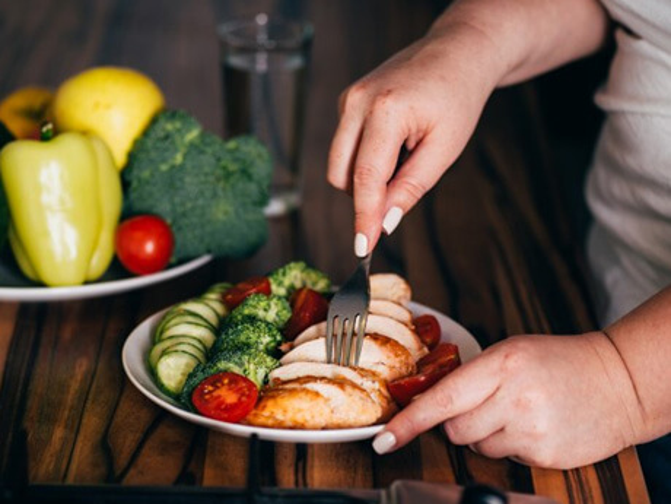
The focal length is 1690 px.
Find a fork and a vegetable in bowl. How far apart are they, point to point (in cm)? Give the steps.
Fork: at (349, 316), depth ≈ 103.7 cm
Vegetable in bowl: at (200, 186), depth ≈ 125.6 cm
Difference in the image plane ≈ 14.0 cm
Depth difference = 125.6 - 103.7 = 21.9 cm
Distance = sqrt(difference in the image plane^2 + depth difference^2) = sqrt(14.0^2 + 21.9^2) = 26.0 cm
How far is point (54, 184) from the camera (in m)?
1.18
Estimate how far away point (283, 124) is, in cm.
136.6
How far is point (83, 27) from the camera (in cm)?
167.7
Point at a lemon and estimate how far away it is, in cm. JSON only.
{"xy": [108, 107], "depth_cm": 126.8}
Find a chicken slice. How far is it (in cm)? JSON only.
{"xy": [369, 358], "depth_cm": 101.7}
